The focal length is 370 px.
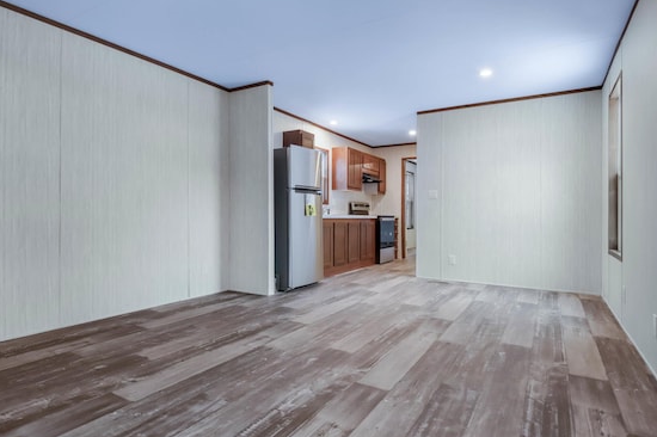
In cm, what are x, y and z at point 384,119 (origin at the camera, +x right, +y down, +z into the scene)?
(88, -156, 596)

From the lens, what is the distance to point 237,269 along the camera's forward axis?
461 centimetres

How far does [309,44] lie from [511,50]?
6.12 ft

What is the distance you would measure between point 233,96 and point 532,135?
3.78 meters

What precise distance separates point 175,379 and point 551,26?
3748 mm

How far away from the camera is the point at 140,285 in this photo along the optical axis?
3.68 m

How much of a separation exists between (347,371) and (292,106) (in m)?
4.03

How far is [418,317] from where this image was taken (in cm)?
340

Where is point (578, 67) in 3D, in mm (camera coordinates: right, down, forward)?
(2570, -1549, 3845)

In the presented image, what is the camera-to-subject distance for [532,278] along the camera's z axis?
4.72 m

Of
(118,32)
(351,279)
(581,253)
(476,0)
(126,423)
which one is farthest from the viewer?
(351,279)

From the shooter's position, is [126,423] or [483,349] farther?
[483,349]

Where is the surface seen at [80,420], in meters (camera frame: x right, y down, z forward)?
(-1.11, 0.91, 1.67)

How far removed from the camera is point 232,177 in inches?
183

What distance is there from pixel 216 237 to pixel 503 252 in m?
3.68

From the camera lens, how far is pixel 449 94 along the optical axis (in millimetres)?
4731

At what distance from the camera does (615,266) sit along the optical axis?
340 centimetres

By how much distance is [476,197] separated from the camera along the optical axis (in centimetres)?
508

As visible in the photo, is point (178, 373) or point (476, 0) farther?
point (476, 0)

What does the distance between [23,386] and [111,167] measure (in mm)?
1995

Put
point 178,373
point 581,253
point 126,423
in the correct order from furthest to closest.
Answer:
point 581,253
point 178,373
point 126,423

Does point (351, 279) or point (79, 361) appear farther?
point (351, 279)

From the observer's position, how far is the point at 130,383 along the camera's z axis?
6.72 ft
